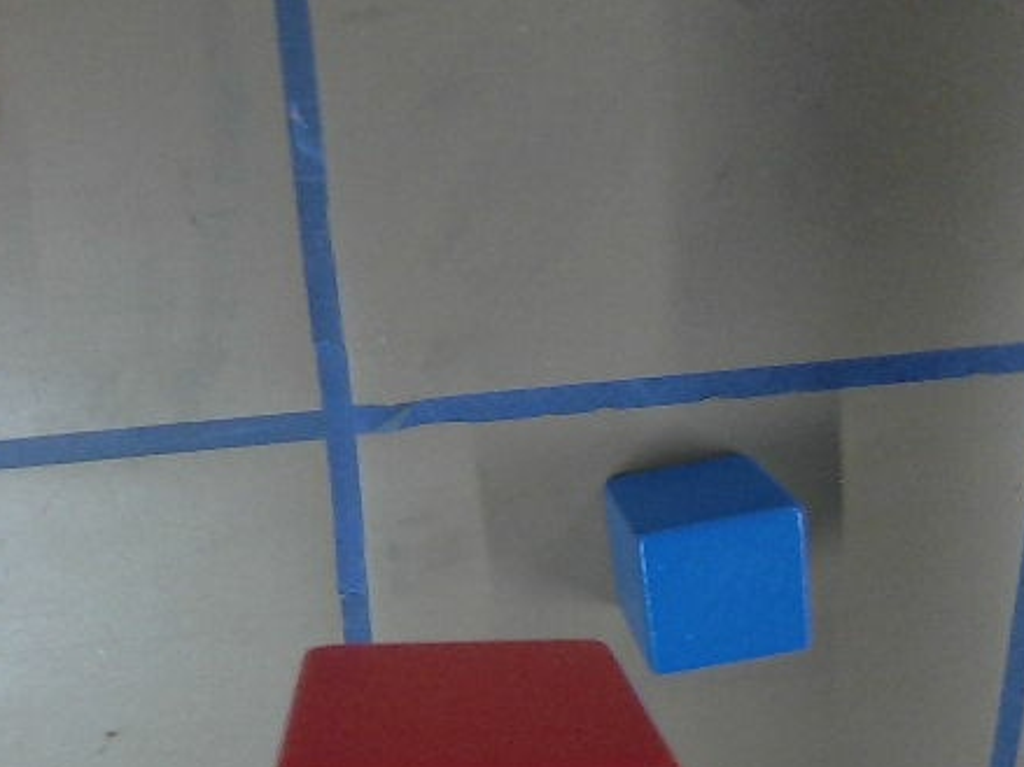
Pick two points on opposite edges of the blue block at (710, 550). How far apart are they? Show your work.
Physical size ≈ 6.6 cm
Endpoints: (695, 461), (729, 661)
Size in pixels = √((729 - 695)² + (661 - 461)²) = 203 px
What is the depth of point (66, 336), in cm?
33.7
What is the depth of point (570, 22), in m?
0.307
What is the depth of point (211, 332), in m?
0.337
